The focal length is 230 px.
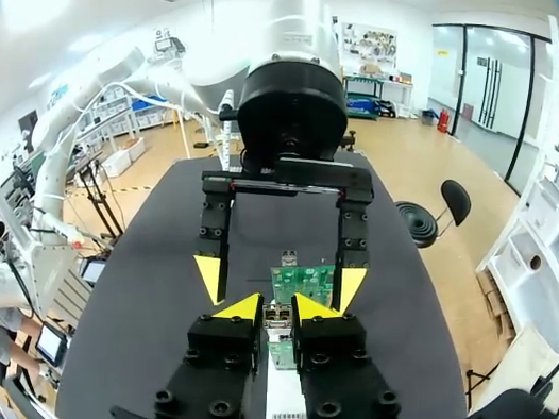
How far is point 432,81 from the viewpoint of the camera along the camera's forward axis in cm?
311.5

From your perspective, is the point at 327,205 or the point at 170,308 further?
the point at 327,205

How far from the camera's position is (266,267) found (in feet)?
1.282

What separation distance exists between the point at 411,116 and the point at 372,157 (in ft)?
7.557

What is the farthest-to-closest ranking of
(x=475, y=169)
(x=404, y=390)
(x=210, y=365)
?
(x=475, y=169) > (x=404, y=390) > (x=210, y=365)

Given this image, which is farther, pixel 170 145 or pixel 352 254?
pixel 170 145

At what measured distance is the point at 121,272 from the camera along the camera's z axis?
0.378m

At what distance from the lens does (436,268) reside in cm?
112.4

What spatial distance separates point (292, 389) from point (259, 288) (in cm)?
17.6

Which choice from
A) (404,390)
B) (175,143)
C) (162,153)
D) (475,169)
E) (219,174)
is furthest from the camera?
(175,143)

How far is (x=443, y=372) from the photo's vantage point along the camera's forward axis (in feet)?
0.640

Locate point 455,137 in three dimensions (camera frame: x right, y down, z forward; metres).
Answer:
(3.056, -1.287, 2.885)

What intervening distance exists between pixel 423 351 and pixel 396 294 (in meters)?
0.114

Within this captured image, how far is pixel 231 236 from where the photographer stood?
17.93 inches

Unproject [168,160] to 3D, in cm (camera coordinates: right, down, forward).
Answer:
(-142.4, -63.9, 258.6)

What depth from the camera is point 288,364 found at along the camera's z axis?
0.652ft

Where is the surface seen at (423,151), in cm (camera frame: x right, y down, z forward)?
(183.2, -75.6, 237.9)

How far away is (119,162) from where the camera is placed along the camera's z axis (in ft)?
8.039

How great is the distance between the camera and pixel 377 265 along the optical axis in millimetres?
375

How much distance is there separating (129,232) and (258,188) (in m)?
0.480

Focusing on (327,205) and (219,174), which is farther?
(327,205)

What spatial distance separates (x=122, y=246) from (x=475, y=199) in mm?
2627

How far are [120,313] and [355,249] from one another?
41.2cm
